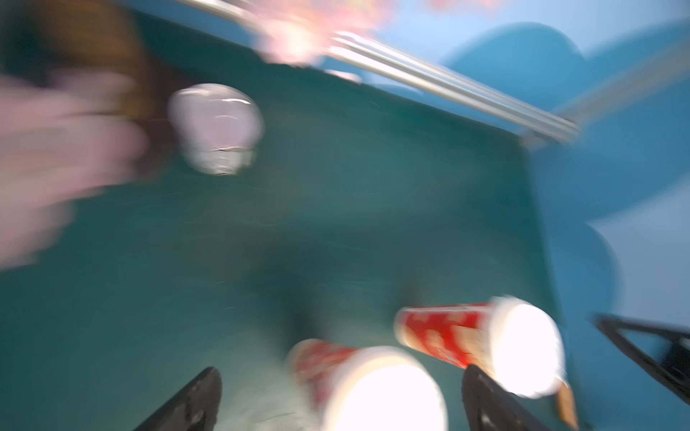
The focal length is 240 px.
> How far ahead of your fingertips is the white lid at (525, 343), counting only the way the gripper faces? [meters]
0.112 m
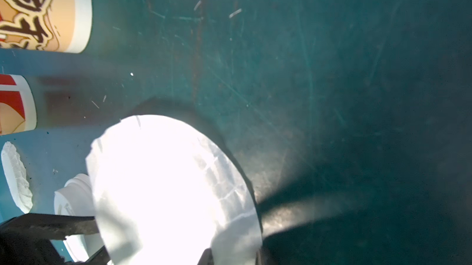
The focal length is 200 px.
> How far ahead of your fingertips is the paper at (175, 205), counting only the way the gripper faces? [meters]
0.019 m
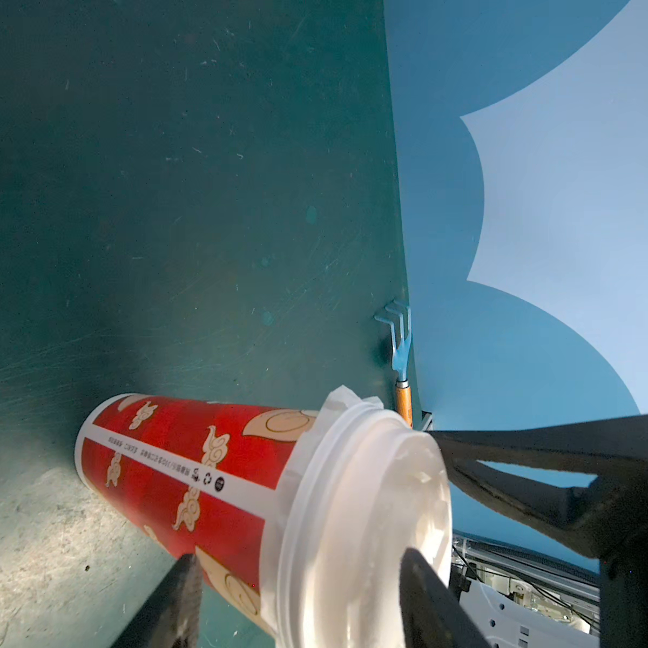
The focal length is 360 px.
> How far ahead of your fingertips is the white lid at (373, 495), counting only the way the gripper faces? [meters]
0.010 m
